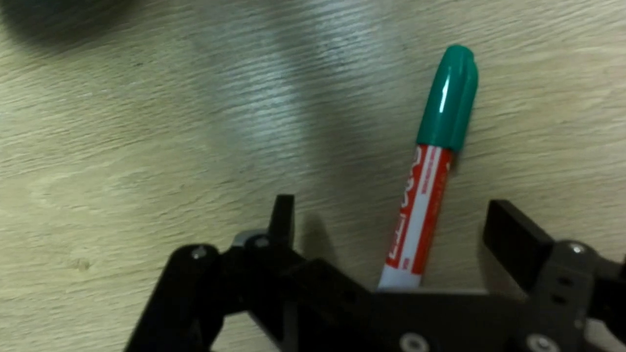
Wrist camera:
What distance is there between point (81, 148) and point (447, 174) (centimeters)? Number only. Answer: 19.9
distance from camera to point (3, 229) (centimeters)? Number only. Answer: 20.5
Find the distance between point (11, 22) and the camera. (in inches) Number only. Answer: 8.3
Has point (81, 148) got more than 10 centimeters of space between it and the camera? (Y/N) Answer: Y
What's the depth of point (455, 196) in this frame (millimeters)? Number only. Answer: 179
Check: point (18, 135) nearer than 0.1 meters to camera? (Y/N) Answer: N
